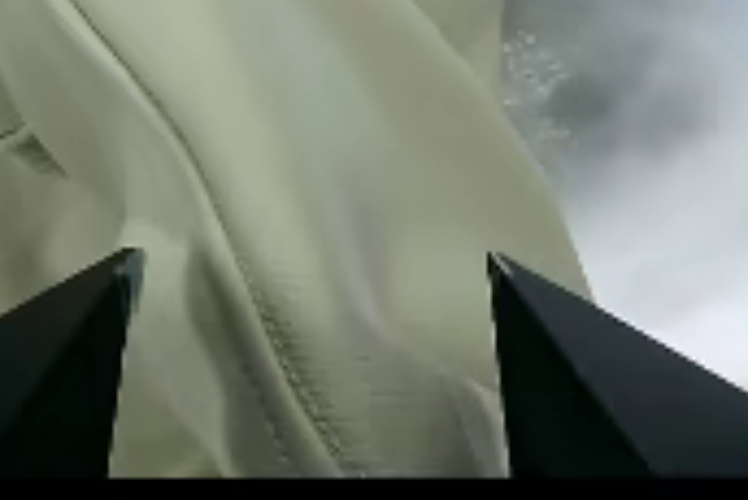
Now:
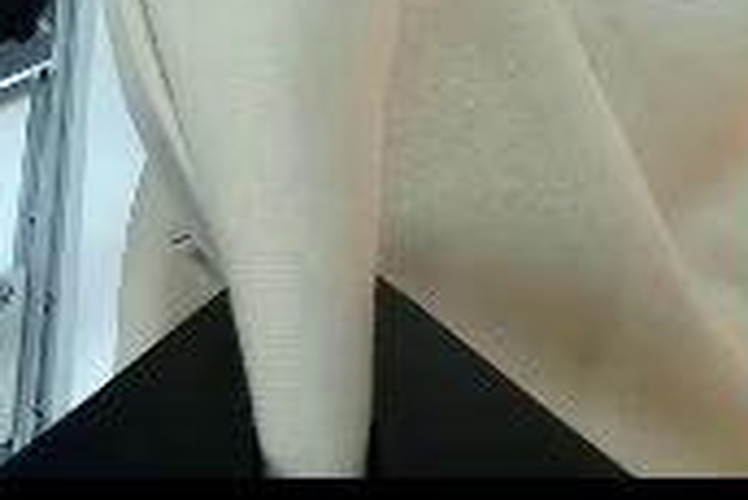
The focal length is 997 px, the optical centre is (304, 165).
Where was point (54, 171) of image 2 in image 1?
out of view
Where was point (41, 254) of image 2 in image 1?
out of view
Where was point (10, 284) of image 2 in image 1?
out of view
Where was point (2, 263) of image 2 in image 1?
out of view
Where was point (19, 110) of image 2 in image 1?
out of view
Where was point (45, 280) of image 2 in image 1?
out of view
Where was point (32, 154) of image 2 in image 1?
out of view
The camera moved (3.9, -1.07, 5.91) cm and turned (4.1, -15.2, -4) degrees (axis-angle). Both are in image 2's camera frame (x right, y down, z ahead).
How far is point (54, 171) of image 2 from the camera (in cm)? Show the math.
In image 1: out of view, so can't triangulate
Depth ≈ 68.2 cm
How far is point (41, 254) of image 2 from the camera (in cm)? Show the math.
In image 1: out of view, so can't triangulate
Depth ≈ 63.1 cm
